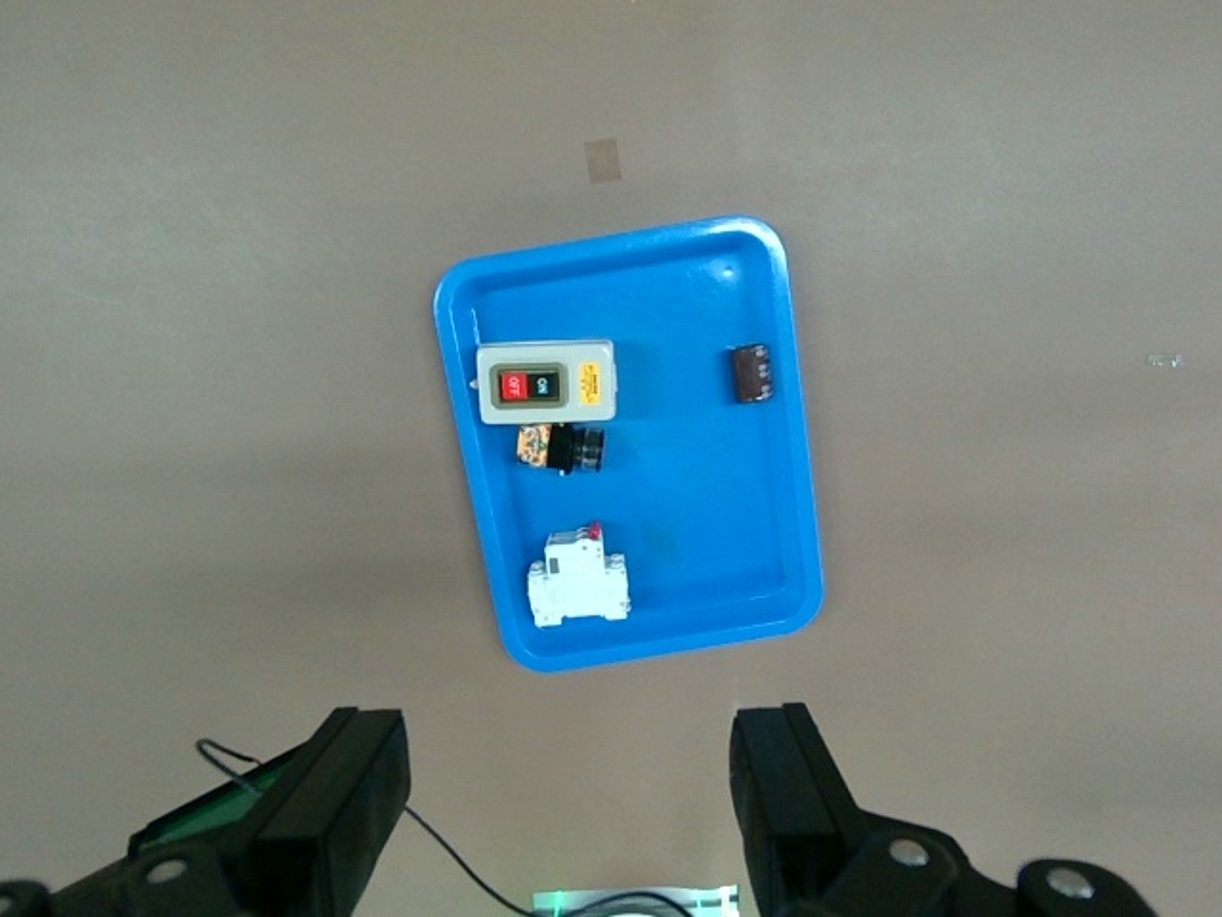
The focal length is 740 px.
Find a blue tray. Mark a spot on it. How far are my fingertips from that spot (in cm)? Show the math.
Where the fingertips would meet: pixel (570, 746), depth: about 16.4 cm
Blue tray: pixel (701, 491), depth: about 60.4 cm
Forward = object depth - fingertip depth = 60.4 - 16.4 = 44.0 cm
Right of the fingertips: about 7.9 cm
Down from the fingertips: about -4.2 cm
Straight-line distance = sqrt(forward^2 + right^2 + down^2) = sqrt(44.0^2 + 7.9^2 + (-4.2)^2) = 44.9 cm
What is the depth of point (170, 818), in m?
0.540
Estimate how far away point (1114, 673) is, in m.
0.645
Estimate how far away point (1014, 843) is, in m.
0.680
